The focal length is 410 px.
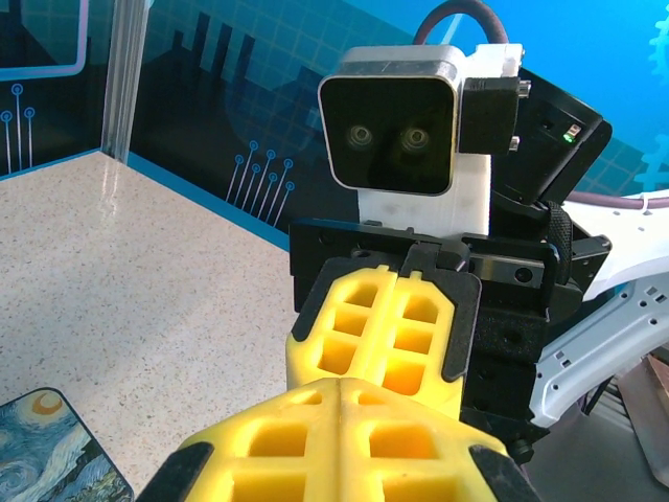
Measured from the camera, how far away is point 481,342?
0.153 m

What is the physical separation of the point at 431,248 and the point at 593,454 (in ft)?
2.218

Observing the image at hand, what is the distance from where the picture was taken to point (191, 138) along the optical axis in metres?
0.788

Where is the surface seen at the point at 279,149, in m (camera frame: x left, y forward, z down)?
(0.100, 0.747, -0.186)

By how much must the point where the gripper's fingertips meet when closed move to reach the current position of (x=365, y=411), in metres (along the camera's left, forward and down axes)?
(-0.004, -0.019, -0.005)

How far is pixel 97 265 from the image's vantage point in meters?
0.556

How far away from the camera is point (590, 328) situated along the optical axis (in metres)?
0.412

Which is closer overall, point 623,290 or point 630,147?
point 623,290

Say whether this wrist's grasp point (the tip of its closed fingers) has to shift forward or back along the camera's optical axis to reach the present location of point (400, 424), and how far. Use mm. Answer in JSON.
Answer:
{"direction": "back", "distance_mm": 23}

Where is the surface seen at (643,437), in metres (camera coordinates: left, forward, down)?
(-0.491, 0.641, 0.298)

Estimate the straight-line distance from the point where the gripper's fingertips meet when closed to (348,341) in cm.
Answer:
2.2

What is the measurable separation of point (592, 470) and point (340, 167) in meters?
0.680

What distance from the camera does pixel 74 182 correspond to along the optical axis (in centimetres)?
67.4

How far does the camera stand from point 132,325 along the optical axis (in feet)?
1.650

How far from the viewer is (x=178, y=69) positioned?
73.1cm

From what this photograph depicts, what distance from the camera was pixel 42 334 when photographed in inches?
17.64

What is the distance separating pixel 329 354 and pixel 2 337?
47.6 centimetres

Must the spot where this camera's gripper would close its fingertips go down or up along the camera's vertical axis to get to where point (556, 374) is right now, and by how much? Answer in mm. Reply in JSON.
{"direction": "down", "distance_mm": 94}

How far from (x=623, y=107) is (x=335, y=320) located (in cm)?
64.3

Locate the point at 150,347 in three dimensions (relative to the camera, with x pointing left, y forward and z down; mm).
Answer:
(222, 488, 117)

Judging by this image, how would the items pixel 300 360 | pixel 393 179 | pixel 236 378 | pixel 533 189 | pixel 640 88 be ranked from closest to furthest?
pixel 300 360
pixel 393 179
pixel 533 189
pixel 236 378
pixel 640 88

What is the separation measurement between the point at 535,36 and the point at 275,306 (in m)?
0.539

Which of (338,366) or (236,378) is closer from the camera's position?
(338,366)

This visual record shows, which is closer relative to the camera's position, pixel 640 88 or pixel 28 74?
pixel 640 88

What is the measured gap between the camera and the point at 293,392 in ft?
0.266

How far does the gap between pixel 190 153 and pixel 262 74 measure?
0.224 meters

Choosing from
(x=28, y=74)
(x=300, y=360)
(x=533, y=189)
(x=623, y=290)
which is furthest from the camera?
(x=28, y=74)
